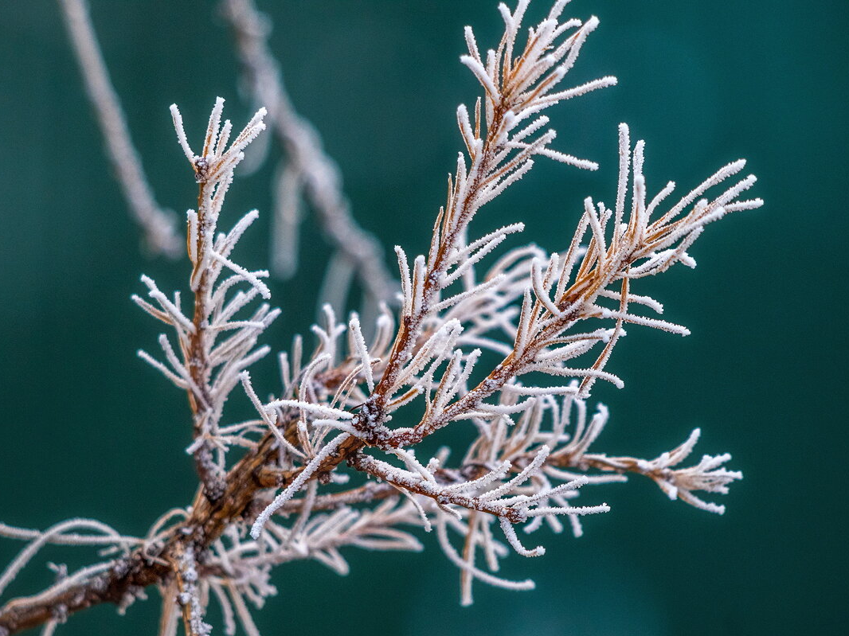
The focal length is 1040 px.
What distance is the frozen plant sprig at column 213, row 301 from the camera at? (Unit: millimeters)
about 143 mm
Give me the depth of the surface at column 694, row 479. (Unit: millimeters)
about 148 mm
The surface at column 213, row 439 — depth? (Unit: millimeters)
about 147 mm
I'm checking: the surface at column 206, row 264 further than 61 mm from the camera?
yes
